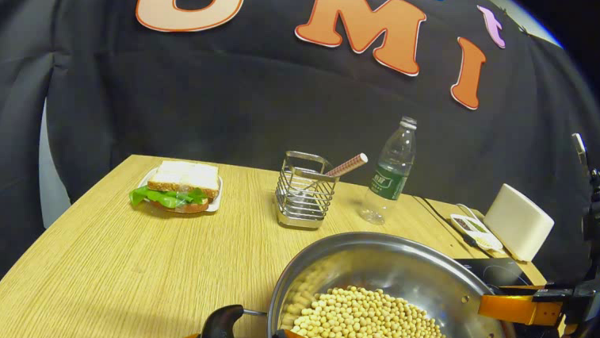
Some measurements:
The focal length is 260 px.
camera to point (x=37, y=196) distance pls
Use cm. 36.9 centimeters
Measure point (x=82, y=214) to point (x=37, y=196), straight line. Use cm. 34.9 centimeters
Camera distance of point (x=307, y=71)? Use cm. 61.3 centimeters
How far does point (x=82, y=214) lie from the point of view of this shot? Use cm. 25.3 centimeters
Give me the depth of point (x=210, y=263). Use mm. 255 millimeters
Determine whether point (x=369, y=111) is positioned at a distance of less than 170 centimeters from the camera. yes
